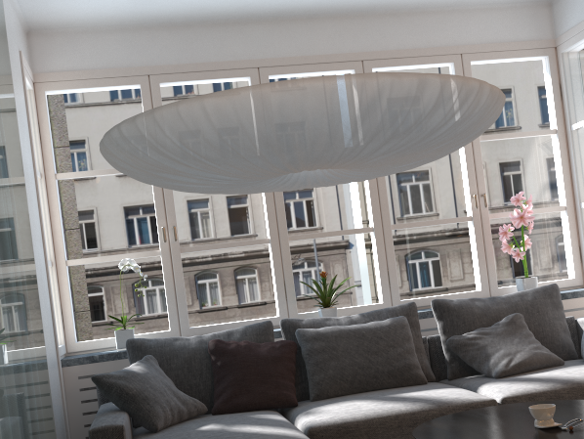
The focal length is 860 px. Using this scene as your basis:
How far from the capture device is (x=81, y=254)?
60994 millimetres

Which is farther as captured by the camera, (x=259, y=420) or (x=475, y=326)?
(x=475, y=326)

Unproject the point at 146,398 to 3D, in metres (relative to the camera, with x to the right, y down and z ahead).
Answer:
(-0.71, 0.88, 4.24)

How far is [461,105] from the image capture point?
8.98 feet

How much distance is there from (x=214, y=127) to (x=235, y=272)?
2280 inches

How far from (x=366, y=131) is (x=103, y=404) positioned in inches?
107

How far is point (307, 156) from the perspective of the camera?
9.06 ft

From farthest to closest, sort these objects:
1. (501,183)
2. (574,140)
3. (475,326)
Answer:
(501,183), (574,140), (475,326)

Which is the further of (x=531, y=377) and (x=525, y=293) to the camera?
(x=525, y=293)

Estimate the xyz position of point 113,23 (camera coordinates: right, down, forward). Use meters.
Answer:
(-1.09, -1.19, 5.45)

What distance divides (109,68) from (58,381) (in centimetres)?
197

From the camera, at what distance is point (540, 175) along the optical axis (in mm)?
53398

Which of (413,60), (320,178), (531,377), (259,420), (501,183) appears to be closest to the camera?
(320,178)

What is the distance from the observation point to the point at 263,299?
59678mm

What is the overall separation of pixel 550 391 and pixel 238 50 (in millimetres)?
2895

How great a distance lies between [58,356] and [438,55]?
10.2 ft

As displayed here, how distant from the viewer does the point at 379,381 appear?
15.2 ft

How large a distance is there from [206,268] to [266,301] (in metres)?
4.86

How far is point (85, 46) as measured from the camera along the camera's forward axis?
546cm

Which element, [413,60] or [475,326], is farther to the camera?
[413,60]

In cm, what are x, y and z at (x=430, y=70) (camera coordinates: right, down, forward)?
(889, -950, 5598)

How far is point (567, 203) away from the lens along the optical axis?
231 inches

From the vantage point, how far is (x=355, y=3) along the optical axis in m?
5.57
